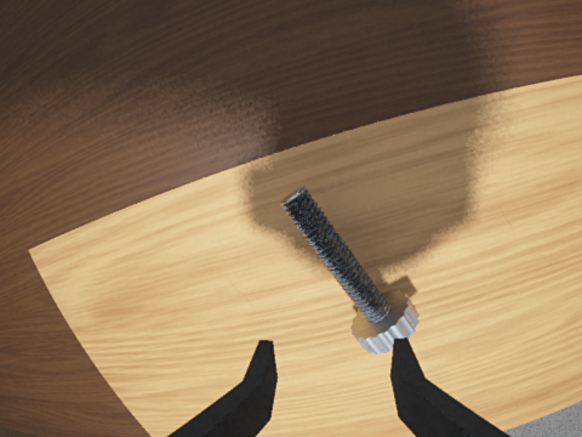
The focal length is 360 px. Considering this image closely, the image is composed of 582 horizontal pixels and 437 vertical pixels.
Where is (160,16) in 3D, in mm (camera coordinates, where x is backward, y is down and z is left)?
(-174, -113, 77)

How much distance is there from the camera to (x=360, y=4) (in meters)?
0.159

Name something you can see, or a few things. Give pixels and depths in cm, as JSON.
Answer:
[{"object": "bolt", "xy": [353, 279], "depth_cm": 18.1}]

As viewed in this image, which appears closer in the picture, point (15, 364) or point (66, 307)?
point (66, 307)

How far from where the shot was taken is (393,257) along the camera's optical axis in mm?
201

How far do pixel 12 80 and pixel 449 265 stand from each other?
0.329 metres

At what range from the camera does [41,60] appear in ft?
0.627

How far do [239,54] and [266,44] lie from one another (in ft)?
0.050

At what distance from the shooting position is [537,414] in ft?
0.767

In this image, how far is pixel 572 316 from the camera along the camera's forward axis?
0.197 metres

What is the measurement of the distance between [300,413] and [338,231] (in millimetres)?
159

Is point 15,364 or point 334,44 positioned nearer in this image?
point 334,44

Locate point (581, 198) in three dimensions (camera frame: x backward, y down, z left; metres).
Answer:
(-0.170, -0.013, -0.178)

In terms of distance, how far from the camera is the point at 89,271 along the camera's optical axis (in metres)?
0.239

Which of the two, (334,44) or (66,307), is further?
(66,307)

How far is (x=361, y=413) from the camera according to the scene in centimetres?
24.9

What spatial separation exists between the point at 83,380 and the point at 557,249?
41.6 cm

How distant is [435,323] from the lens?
213 mm
